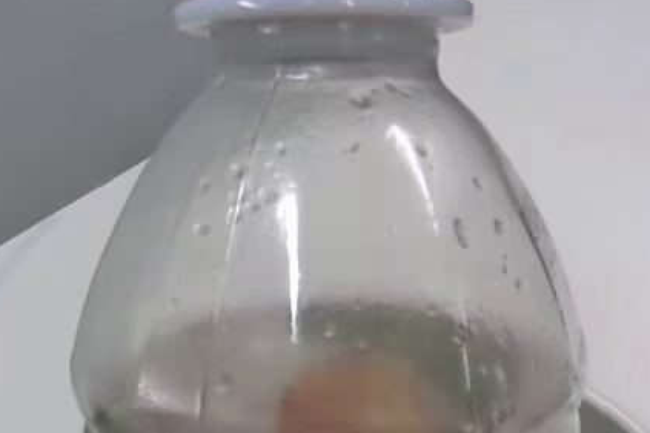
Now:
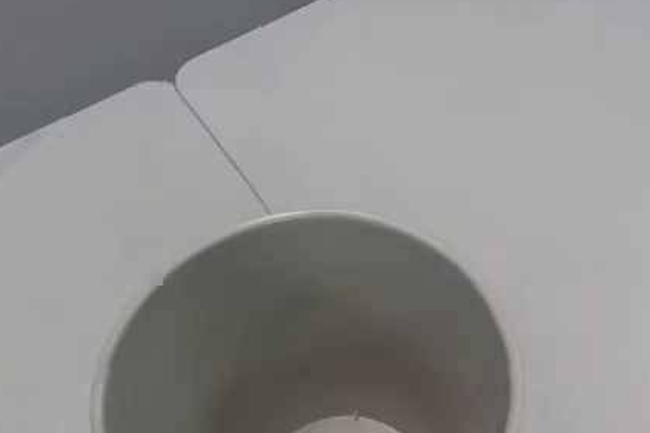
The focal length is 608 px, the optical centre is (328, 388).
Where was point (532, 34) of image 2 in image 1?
[585, 60]
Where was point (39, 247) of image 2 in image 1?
[63, 348]
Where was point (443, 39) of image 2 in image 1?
[485, 74]
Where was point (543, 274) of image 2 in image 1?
[641, 341]
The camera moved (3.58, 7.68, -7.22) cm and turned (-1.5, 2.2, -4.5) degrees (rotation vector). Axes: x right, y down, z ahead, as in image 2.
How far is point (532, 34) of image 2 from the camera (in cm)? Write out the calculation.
In image 1: (585, 60)
Lens distortion: too large to triangulate
Depth by eye ≈ 72.5 cm
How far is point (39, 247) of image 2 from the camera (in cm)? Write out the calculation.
In image 1: (63, 348)
Lens distortion: small
Corrected for the turn = (63, 348) rotated by (1.5, -2.2, 4.5) degrees = (39, 309)
Parallax in y = 309 − 247 = 62 px
Pixels from centre = 309 − 388 = -79 px
Depth = (focal length × move down − pixels from centre × move ahead) ÷ parallax = (608 × 7.68 − (-79) × (-7.22)) ÷ 62 = (4669.44 − 570.38) ÷ 62 = 4099.06 ÷ 62 = 66.1 cm
